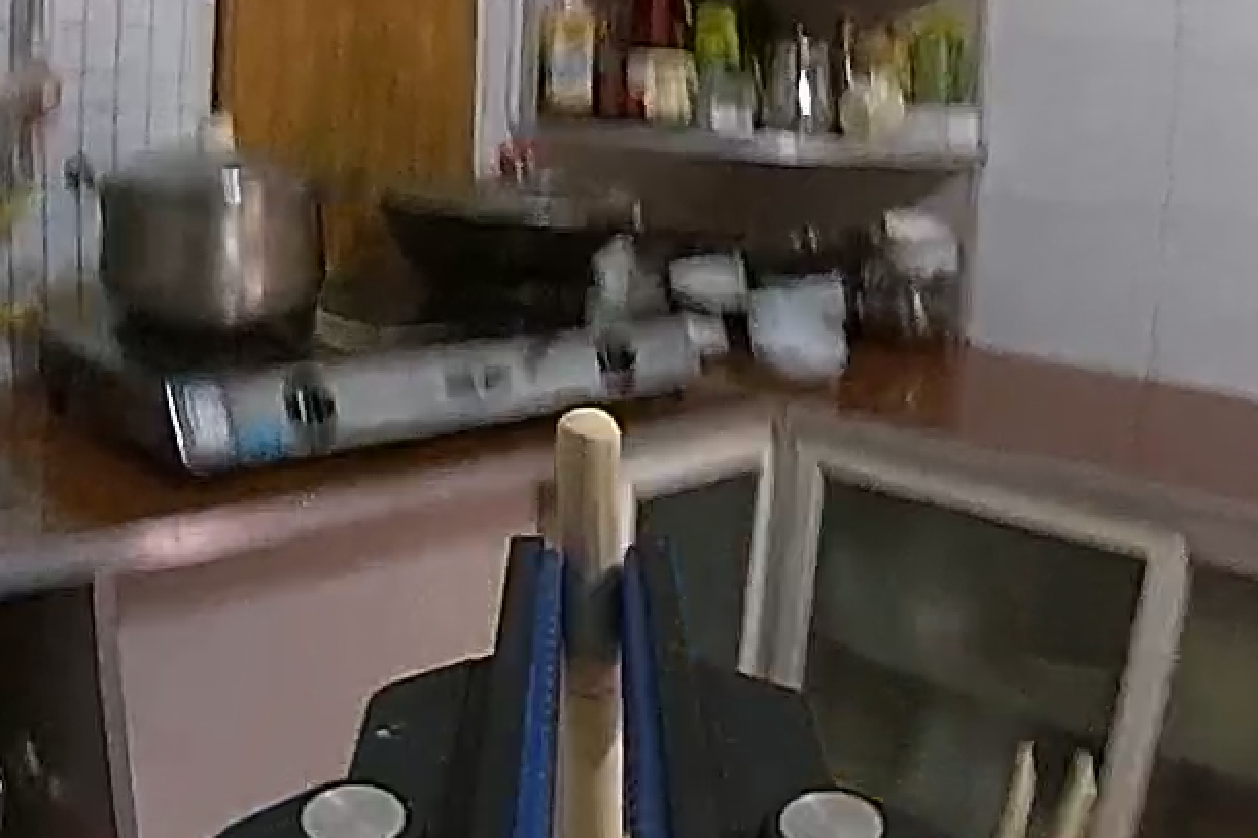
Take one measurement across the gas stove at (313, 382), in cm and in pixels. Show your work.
True size ≈ 73.5 cm
Edges: (43, 376), (675, 392)
Size in the image = √((675 − 43)² + (392 − 376)²) = 632 px
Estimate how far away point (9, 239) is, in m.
1.418
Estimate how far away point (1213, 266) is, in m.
1.731
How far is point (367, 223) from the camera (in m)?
1.741
